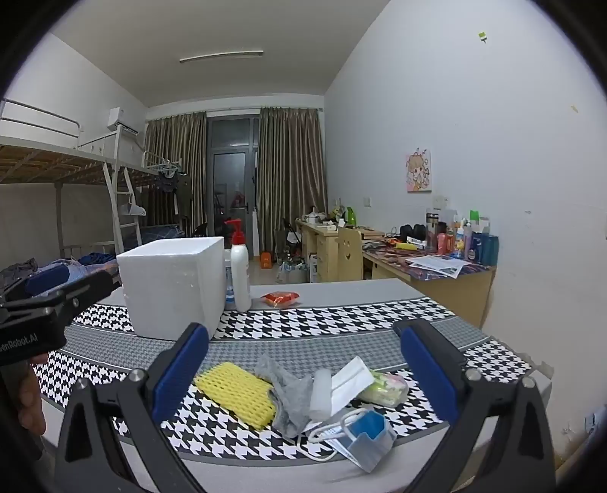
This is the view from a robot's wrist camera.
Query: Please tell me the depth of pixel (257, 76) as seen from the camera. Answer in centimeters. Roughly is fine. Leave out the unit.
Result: 281
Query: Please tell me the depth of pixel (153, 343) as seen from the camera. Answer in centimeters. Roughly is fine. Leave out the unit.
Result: 34
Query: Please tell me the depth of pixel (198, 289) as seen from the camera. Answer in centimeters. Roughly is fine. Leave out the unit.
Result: 34
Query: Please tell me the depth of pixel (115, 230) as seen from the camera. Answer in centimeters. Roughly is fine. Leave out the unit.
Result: 146
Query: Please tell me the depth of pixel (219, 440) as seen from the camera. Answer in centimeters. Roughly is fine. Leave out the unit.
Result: 18
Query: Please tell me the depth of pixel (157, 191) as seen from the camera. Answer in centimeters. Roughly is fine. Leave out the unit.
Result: 339
